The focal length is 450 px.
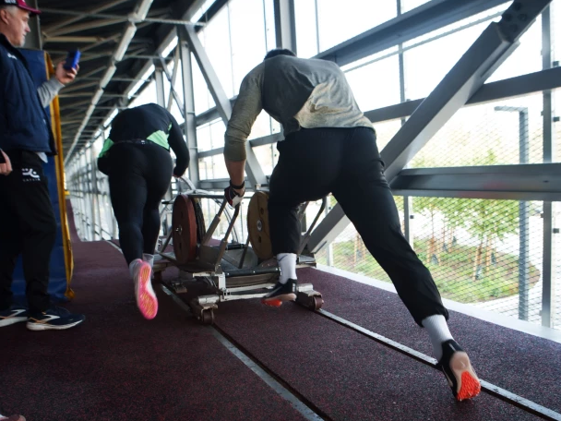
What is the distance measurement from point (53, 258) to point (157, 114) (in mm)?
1299

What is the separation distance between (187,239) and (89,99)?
1314 centimetres

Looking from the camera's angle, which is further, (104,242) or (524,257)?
(104,242)

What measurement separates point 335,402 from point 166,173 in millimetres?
1763

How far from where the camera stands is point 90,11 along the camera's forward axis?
7.47 m

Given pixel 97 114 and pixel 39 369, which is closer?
pixel 39 369

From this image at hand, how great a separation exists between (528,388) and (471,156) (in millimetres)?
2115

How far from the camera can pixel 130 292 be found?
12.1 ft

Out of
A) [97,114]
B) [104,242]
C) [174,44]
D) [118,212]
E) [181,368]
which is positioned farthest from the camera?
[97,114]

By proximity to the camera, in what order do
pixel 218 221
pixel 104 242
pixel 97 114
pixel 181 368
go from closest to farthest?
pixel 181 368 → pixel 218 221 → pixel 104 242 → pixel 97 114

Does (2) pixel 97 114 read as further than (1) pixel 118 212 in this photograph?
Yes

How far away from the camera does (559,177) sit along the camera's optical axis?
8.58 feet

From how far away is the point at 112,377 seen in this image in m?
1.97

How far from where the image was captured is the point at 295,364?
6.74 ft

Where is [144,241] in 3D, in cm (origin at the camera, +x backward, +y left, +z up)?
(-320, 97, -22)

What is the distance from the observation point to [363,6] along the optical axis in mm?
4452

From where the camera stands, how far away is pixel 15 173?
2306 mm

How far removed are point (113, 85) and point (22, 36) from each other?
14.3 meters

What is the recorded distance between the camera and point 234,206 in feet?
8.54

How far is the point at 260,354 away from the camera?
2.18 metres

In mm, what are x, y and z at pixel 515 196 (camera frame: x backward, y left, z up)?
(-2851, -1491, 91)

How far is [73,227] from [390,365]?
1698 cm

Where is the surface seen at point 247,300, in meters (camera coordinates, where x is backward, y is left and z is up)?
(-3.31, 0.24, -0.67)
